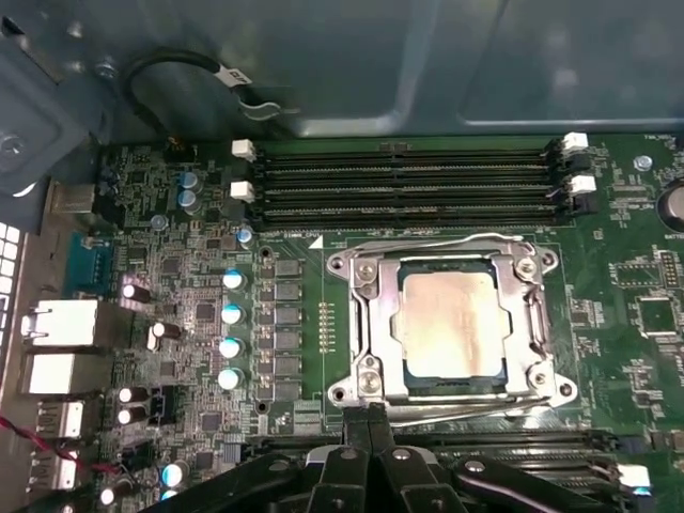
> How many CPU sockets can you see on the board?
Just one
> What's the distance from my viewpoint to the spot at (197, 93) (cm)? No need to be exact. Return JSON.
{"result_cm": 17}
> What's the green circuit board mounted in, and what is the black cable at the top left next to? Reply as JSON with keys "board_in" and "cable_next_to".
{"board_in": "metal computer case", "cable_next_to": "case wall"}
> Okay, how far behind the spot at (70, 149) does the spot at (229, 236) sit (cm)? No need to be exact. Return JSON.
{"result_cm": 4}
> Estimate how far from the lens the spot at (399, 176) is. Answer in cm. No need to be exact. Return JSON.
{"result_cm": 20}
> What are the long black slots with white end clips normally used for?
They hold the computer's RAM modules.
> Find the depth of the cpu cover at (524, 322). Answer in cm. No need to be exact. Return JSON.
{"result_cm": 18}
